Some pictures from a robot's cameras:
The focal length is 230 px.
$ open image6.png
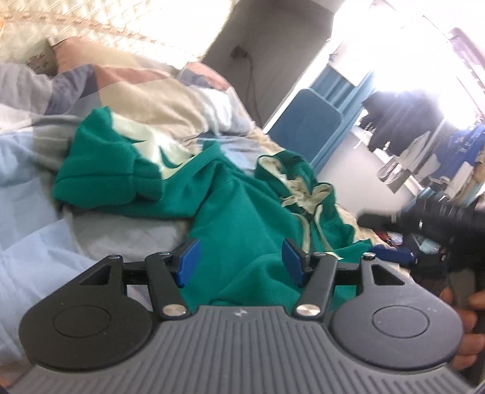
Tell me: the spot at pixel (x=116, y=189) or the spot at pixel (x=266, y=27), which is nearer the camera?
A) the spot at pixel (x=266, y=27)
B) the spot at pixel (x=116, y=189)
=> B)
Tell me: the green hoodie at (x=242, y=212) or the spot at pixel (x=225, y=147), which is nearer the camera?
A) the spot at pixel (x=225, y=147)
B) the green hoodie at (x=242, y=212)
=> B)
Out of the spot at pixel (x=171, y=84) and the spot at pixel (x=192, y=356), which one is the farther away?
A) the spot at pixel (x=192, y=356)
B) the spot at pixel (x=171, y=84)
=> B)
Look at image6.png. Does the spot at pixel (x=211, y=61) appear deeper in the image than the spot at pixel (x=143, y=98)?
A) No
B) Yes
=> B)
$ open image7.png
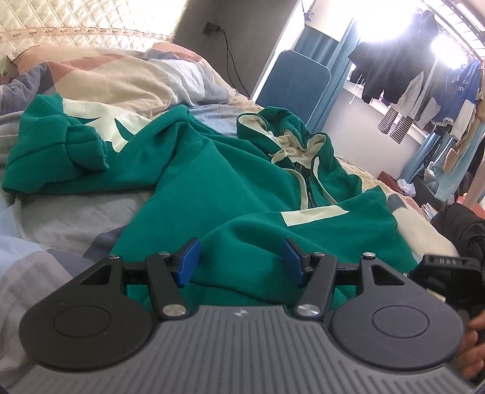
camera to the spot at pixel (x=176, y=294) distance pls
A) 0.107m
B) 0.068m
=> B)
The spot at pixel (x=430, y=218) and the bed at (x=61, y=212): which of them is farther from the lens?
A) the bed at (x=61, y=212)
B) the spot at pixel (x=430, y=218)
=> B)
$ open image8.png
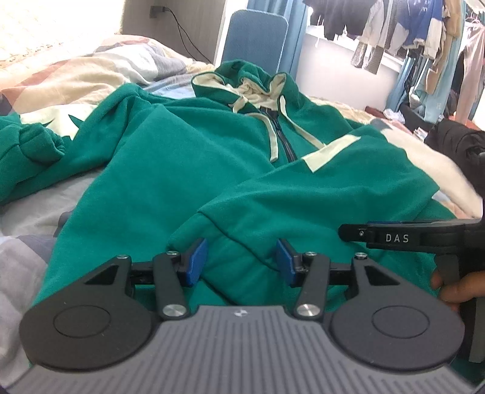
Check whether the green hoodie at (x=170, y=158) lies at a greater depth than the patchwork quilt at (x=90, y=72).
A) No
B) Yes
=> A)
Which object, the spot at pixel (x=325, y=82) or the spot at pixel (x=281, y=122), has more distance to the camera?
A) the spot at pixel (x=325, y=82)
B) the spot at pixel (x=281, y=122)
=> A)
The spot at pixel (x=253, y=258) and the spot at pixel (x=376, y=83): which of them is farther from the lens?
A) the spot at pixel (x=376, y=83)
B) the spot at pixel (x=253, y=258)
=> A)
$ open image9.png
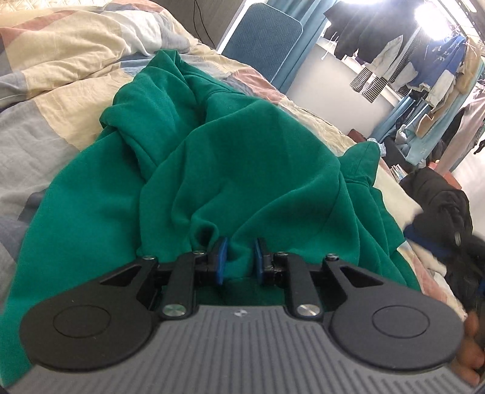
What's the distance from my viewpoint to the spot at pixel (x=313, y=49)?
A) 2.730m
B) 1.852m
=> B)
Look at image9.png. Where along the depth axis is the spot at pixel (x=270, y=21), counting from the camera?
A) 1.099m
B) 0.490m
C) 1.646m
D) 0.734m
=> A)
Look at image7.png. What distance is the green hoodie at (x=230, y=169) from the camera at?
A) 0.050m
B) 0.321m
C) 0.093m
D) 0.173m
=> B)
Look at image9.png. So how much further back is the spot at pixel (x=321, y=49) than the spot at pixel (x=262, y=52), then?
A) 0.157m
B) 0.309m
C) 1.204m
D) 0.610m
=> D)
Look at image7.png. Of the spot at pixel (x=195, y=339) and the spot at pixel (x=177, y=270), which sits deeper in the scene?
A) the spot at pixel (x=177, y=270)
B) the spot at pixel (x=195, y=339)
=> A)
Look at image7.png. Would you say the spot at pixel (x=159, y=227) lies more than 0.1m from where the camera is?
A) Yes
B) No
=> A)
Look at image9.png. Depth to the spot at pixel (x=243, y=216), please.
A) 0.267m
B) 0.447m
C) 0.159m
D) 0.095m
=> C)
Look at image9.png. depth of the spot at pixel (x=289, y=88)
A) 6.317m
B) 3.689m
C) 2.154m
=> C)
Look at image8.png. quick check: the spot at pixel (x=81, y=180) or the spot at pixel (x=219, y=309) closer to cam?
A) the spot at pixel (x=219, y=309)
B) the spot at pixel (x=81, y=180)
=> A)
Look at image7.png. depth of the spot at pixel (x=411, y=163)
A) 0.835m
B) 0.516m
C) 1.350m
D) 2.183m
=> D)
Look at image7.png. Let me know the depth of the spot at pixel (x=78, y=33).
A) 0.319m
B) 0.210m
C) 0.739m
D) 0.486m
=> D)
